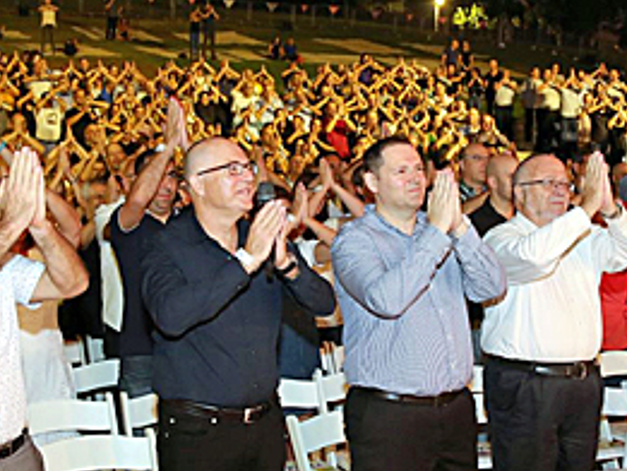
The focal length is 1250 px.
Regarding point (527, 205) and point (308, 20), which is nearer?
point (527, 205)

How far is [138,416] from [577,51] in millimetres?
50390

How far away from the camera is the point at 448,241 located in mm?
4396

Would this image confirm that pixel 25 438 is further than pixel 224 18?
No

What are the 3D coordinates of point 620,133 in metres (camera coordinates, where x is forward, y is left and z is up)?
(23.59, -5.82, 1.93)

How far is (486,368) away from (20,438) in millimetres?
2090

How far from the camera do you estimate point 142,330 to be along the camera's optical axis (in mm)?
6180

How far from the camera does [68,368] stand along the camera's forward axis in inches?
242

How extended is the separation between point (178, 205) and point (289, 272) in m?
2.72

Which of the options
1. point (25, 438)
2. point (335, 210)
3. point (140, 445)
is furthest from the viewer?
point (335, 210)

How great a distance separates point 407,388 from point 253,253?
0.99 metres

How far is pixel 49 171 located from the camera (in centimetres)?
948

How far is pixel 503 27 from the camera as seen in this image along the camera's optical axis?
5267 centimetres

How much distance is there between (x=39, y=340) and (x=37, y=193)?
256 centimetres

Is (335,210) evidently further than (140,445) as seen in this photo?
Yes

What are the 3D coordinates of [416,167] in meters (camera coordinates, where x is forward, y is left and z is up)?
(4.65, -0.38, 0.25)

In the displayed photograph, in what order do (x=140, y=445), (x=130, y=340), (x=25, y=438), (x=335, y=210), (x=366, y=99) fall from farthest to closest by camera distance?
(x=366, y=99) → (x=335, y=210) → (x=130, y=340) → (x=140, y=445) → (x=25, y=438)

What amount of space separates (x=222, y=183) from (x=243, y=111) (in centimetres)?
1480

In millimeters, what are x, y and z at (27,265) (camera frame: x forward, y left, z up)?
(4021, 914, -97)

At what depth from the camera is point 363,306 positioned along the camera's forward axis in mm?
4572

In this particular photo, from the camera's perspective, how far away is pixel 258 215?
13.1ft

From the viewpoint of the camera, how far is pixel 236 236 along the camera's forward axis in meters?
4.35

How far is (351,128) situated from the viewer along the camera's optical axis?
56.9 ft
